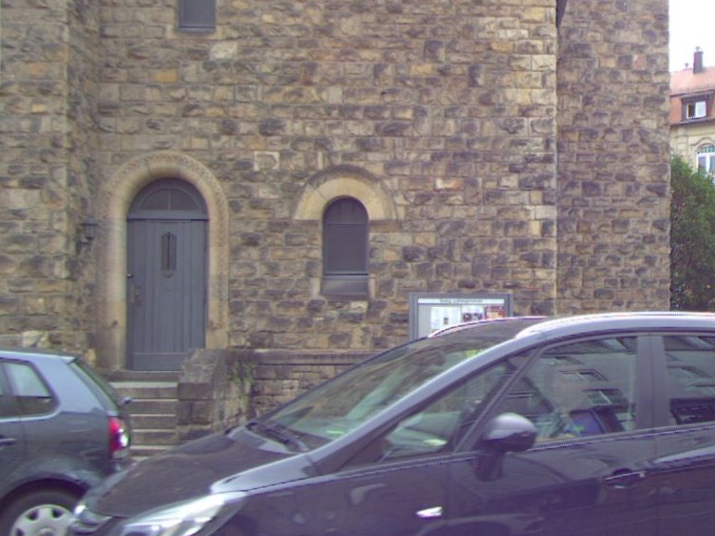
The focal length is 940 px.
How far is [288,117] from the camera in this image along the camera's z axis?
14048 mm

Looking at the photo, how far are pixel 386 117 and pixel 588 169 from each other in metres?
4.61

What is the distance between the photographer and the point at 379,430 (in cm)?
379

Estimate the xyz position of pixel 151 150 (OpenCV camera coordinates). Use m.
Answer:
(-2.87, -1.60, 14.26)

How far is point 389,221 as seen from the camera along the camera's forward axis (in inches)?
540

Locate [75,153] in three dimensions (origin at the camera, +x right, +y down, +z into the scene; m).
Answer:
(-3.79, -1.50, 13.88)

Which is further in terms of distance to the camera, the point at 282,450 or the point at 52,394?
the point at 52,394

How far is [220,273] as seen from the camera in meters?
14.0

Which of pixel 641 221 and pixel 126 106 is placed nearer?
pixel 126 106

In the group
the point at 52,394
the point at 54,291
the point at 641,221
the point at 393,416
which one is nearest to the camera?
the point at 393,416

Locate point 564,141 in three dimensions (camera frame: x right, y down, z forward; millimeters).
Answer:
(3744, -2196, 16696)

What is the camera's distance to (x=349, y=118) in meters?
13.9

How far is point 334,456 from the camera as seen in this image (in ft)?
12.6

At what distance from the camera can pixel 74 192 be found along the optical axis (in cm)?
1378

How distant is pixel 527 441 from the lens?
3.97 metres

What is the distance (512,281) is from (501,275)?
0.18 metres

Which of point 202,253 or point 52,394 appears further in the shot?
point 202,253

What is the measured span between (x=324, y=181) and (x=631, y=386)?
9928mm

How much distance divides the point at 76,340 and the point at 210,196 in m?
2.64

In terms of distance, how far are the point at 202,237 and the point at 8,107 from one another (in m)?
2.91

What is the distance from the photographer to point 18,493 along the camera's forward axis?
6.09 meters

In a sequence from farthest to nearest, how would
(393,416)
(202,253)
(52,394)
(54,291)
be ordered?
(202,253), (54,291), (52,394), (393,416)

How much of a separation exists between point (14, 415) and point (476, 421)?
340 centimetres
